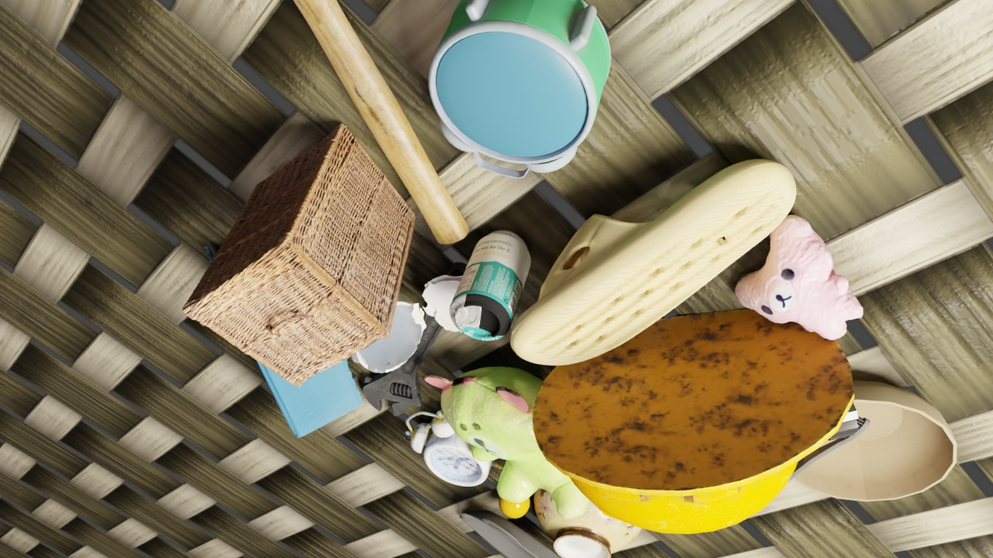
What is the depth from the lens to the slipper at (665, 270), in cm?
59.3
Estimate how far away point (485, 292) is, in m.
0.607
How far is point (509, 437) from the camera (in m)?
0.721
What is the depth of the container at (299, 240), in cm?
59.6
